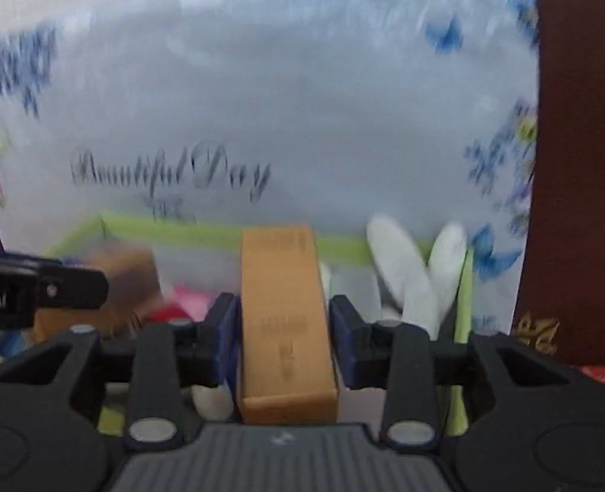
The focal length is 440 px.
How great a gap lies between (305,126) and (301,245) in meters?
0.113

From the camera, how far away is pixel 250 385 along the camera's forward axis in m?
0.117

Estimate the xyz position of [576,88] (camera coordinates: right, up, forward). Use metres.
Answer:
(0.146, 0.078, 0.189)

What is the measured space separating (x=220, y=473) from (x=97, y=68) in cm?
29.3

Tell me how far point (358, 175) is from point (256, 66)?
3.36 inches

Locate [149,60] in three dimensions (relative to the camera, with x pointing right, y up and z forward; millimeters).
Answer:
(-98, 117, 251)

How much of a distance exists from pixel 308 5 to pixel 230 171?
113 mm

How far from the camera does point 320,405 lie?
11.6 centimetres

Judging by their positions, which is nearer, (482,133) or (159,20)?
(482,133)

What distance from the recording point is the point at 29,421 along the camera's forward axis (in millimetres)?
53

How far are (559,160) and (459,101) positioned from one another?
0.219 ft

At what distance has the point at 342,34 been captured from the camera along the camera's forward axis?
213 mm

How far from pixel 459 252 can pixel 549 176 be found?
0.219ft

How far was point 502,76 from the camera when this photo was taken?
0.653 feet

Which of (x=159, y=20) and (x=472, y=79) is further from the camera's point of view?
(x=159, y=20)

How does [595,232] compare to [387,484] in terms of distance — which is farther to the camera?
[595,232]

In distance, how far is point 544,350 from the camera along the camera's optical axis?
0.877ft

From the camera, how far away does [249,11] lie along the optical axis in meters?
0.220

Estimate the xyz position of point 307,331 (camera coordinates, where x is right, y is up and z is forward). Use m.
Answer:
(0.002, -0.025, 0.127)

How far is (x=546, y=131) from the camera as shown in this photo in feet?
0.672

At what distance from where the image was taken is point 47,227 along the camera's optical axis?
0.359m

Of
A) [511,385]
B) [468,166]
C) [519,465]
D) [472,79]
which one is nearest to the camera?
[519,465]

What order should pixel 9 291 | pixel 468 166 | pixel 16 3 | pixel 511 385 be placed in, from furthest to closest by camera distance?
pixel 16 3
pixel 468 166
pixel 9 291
pixel 511 385
